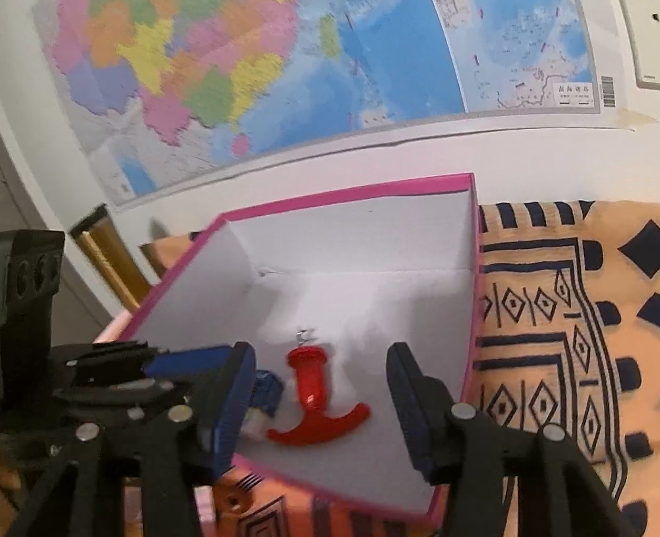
**Question:** Can you tell how far the box located at column 358, row 190 is from the camera?
A) 29 cm
B) 9 cm
C) 16 cm
**Answer:** A) 29 cm

**Question:** Find the distance between pixel column 450, row 296 and the box located at column 358, row 190.
A) 24 cm
B) 13 cm
**Answer:** B) 13 cm

**Question:** Compute the depth of the corkscrew located at column 314, row 402 in camera coordinates.
A) 24 cm
B) 13 cm
C) 7 cm
**Answer:** A) 24 cm

**Question:** Depth of pixel column 368, row 45 from the viewer?
A) 41 cm
B) 24 cm
**Answer:** B) 24 cm

**Question:** closer one? pixel column 92, row 412 / pixel column 230, row 99
A) pixel column 230, row 99
B) pixel column 92, row 412
**Answer:** B) pixel column 92, row 412

**Question:** Farther one, pixel column 306, row 252 or pixel column 483, row 204?
A) pixel column 483, row 204
B) pixel column 306, row 252
**Answer:** B) pixel column 306, row 252

**Question:** How far is pixel column 230, row 99 away from the corkscrew located at column 314, row 402?
A) 16 cm
B) 34 cm
**Answer:** B) 34 cm

